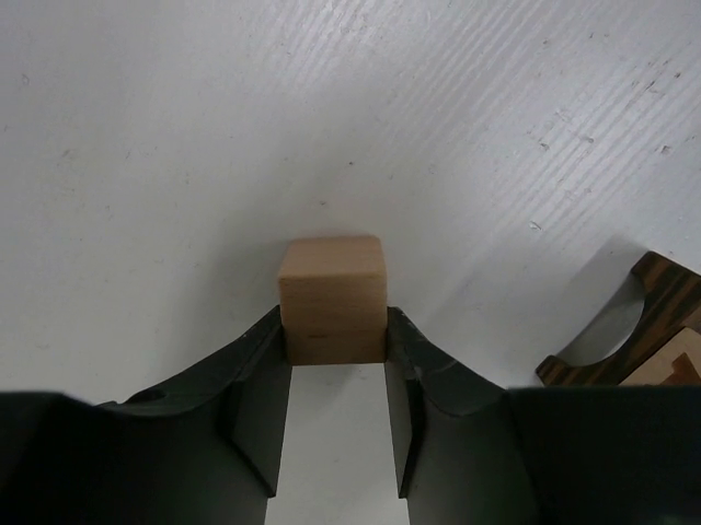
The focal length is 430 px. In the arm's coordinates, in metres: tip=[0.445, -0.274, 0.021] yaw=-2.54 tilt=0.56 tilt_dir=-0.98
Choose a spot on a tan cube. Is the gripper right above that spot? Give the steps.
Tan cube: pixel (332, 278)
Spot straight below the gripper: (336, 315)
Offset right in the picture ≈ 0.001 m
Offset up in the picture ≈ 0.024 m
Picture right, in the arm's axes = (cos(yaw), sin(yaw)) = (cos(-2.54), sin(-2.54)) = (-0.824, -0.566)
Picture up, in the arm's axes = (-sin(yaw), cos(yaw)) = (0.566, -0.824)
Move = offset right · picture right + offset up · picture up = 0.001 · (-0.824, -0.566) + 0.024 · (0.566, -0.824) = (0.013, -0.020) m
Target = tip + move = (0.445, -0.274) + (0.013, -0.020) = (0.458, -0.294) m
Distance to move = √(0.013² + (-0.020)²) = 0.024 m
Lined up (within 0.02 m)? 0.024 ≥ 0.02, so no
